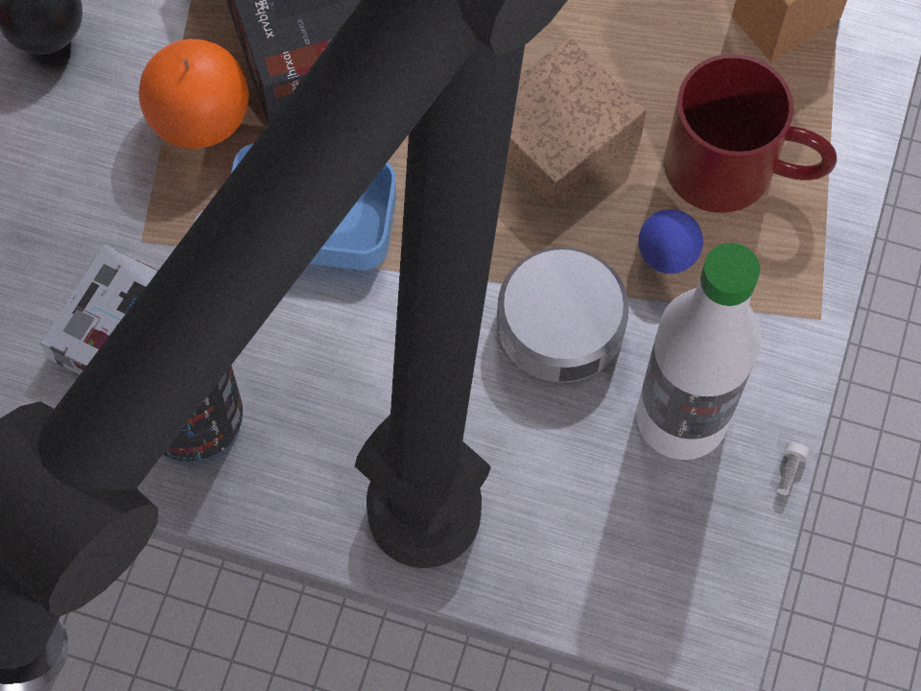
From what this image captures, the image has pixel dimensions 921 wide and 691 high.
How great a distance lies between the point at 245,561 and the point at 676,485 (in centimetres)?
28.0

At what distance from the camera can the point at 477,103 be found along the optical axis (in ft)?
2.37

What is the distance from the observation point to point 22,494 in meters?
0.68

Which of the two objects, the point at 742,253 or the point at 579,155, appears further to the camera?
the point at 579,155

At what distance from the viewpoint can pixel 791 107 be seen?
4.006 ft

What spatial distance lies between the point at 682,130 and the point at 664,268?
91 mm

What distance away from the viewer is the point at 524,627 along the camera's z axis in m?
1.17

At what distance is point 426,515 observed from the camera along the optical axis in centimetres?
108.7

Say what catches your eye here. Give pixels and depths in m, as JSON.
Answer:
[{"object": "ball", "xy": [671, 241], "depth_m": 1.230}, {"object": "bolt", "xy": [791, 464], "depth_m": 1.205}]

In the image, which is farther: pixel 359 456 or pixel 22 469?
pixel 359 456

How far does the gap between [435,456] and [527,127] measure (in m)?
0.31

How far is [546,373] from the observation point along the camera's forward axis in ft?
4.01

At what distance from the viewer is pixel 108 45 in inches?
52.37

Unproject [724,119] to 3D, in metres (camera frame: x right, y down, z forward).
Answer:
(0.183, -0.156, 1.306)

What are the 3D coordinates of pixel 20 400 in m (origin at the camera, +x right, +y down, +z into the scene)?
(-0.286, 0.036, 1.229)

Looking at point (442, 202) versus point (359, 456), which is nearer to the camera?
point (442, 202)

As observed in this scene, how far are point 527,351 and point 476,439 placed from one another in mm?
66

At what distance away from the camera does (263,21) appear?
4.135 ft
